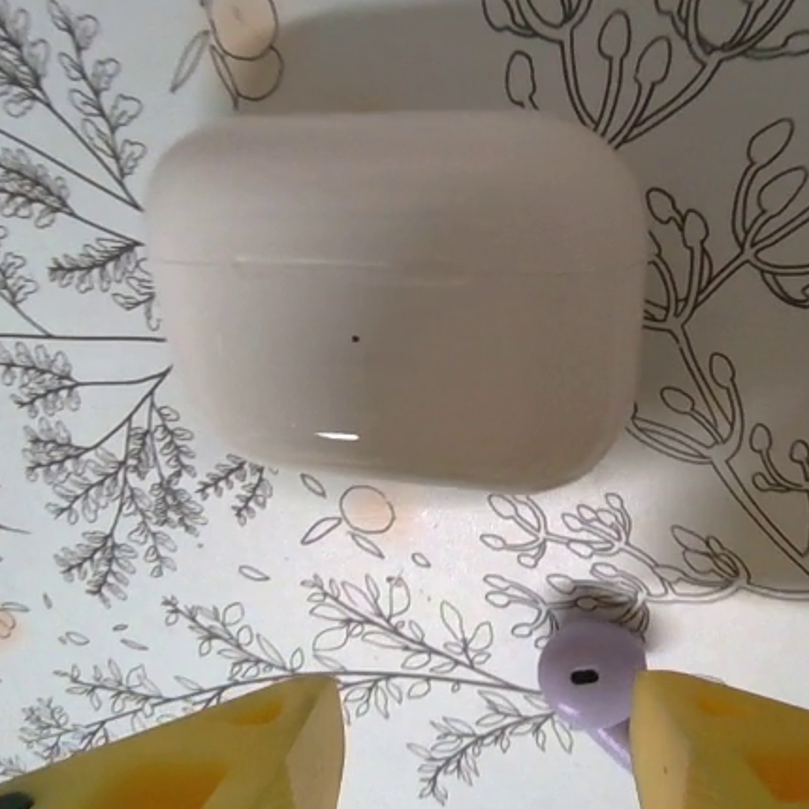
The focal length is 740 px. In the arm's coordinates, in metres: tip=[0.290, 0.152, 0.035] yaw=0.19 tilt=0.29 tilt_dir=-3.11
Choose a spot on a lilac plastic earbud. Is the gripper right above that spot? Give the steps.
Lilac plastic earbud: pixel (591, 661)
Where the gripper would land: (528, 595)
Error right in the picture ≈ 0.011 m
Error up in the picture ≈ -0.003 m
Picture right, in the arm's axes = (cos(yaw), sin(yaw)) = (cos(0.19), sin(0.19)) = (0.982, 0.189)
Picture up, in the arm's axes = (-sin(yaw), cos(yaw)) = (-0.189, 0.982)
Move = error right × picture right + error up × picture up = 0.011 × (0.982, 0.189) + (-0.003) × (-0.189, 0.982) = (0.011, -0.001) m
Goal = tip + move = (0.290, 0.152) + (0.011, -0.001) = (0.301, 0.151) m
Length of the move = √(0.011² + (-0.001)²) = 0.011 m
Lined up (within 0.02 m)? 0.011 < 0.02, so yes
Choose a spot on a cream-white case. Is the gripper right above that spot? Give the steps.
Cream-white case: pixel (403, 294)
Where the gripper would land: (528, 595)
Error right in the picture ≈ -0.011 m
Error up in the picture ≈ 0.051 m
Picture right, in the arm's axes = (cos(yaw), sin(yaw)) = (cos(0.19), sin(0.19)) = (0.982, 0.189)
Picture up, in the arm's axes = (-sin(yaw), cos(yaw)) = (-0.189, 0.982)
Move = error right × picture right + error up × picture up = -0.011 × (0.982, 0.189) + 0.051 × (-0.189, 0.982) = (-0.020, 0.048) m
Goal = tip + move = (0.290, 0.152) + (-0.020, 0.048) = (0.270, 0.200) m
Length of the move = √((-0.020)² + 0.048²) = 0.052 m
Lined up (within 0.02 m)? 0.052 ≥ 0.02, so no
